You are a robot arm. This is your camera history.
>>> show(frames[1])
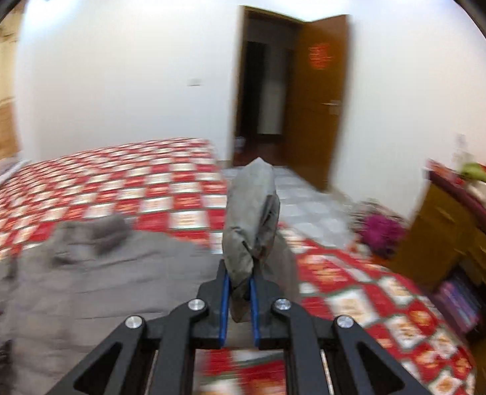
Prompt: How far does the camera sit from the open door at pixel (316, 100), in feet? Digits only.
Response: 6.3

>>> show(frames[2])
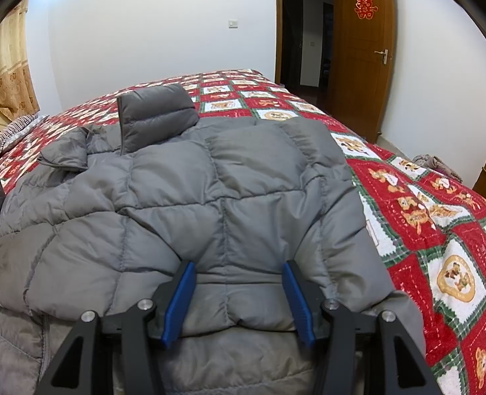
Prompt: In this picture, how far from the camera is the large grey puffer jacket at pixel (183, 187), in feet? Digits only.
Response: 0.4

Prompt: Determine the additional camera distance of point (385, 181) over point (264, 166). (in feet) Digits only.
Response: 0.2

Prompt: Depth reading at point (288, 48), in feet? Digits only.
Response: 9.0

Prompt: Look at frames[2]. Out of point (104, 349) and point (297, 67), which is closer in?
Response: point (104, 349)

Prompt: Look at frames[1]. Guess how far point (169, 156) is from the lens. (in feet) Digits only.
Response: 2.9

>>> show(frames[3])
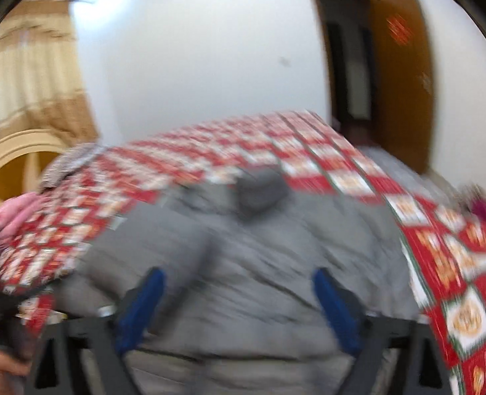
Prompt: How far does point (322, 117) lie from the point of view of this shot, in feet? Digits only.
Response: 6.3

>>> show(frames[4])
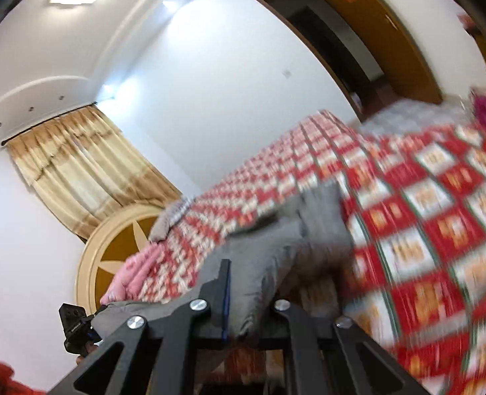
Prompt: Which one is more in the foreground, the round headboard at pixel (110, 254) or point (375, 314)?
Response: point (375, 314)

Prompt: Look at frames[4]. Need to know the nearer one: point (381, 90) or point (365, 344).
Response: point (365, 344)

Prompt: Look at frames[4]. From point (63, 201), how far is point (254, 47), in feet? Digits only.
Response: 8.3

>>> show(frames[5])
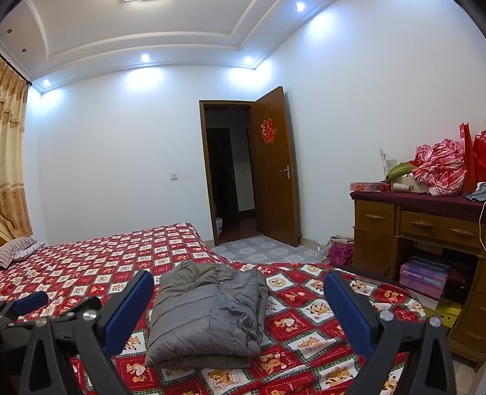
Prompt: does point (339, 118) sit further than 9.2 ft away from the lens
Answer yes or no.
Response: No

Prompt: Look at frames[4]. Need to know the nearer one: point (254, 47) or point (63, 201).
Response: point (63, 201)

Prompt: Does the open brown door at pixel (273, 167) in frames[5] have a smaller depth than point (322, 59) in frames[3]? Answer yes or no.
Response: No

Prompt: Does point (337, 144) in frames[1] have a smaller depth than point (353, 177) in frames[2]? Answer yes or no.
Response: No

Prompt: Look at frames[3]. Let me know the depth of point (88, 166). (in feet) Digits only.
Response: 3.4

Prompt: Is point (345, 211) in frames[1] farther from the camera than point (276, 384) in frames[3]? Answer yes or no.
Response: Yes

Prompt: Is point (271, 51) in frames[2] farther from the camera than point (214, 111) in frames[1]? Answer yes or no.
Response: No

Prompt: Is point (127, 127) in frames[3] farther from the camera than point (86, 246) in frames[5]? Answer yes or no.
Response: Yes

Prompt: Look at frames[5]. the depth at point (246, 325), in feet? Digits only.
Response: 1.1

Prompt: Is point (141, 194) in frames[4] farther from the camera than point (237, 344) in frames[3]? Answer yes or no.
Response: Yes

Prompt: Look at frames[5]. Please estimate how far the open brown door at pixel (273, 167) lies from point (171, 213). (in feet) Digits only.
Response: 4.7

